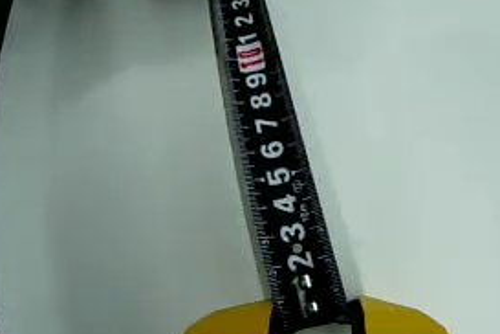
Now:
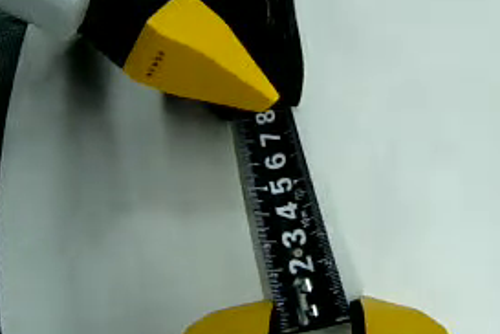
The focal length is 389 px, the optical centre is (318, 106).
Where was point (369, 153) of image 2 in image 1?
[321, 11]
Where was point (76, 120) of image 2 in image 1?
[72, 3]
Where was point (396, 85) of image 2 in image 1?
out of view
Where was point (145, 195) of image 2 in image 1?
[127, 53]
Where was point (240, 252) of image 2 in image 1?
[204, 91]
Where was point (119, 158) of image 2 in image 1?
[108, 27]
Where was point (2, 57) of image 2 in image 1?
out of view
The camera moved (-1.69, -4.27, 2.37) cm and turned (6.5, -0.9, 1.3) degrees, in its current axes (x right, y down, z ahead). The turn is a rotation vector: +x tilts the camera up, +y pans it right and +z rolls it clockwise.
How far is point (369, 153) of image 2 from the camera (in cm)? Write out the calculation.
Same point in image 1: (321, 11)
Lens distortion: small
With the camera's turn undone = (321, 11) rotated by (-6.5, 0.9, -1.3) degrees = (325, 57)
Parallax in y = 57 - 153 = -96 px
Pixels from centre = 57 - 106 = -49 px
Depth = (focal length * move down - pixels from centre * move ahead) / parallax = (389 * (-4.27) - (-49) * 2.37) / (-96) = (-1661.03 - (-116.13)) / (-96) = -1544.9 / (-96) = 16.1 cm
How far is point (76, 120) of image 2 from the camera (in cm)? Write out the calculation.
Same point in image 1: (72, 3)
Lens distortion: too large to triangulate
Depth: about 17.6 cm
